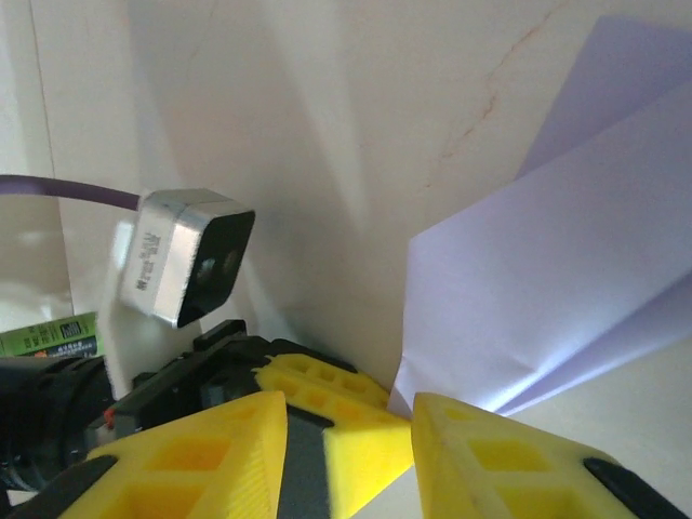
depth of the paper @ <541, 292>: 0.12 metres.
larger camera distance the spot at <17, 249> or the spot at <361, 364>: The spot at <17, 249>.
the spot at <40, 158> observed depth: 0.55 metres.
range the spot at <97, 95> to the paper @ <541, 292>: 0.39 metres.
the spot at <361, 364> to the spot at <639, 158> straight line: 0.12 metres.
Euclidean the spot at <40, 158>–the spot at <163, 265>: 0.55 metres.
depth to the spot at <97, 95>: 0.36 metres.
